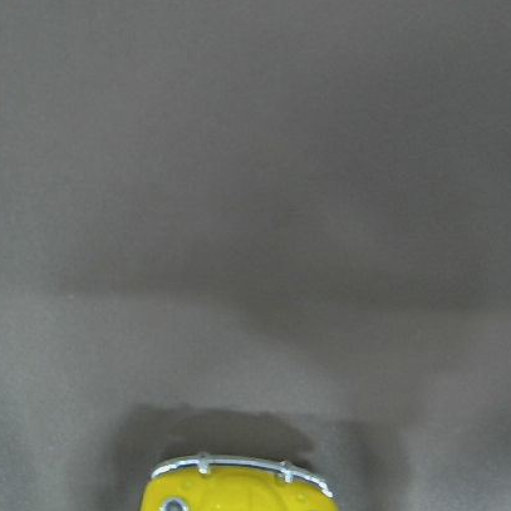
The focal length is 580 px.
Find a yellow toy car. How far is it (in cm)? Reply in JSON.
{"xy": [202, 492], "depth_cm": 13.3}
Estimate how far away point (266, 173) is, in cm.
13.0
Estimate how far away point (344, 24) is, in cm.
12.3
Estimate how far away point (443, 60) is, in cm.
12.4
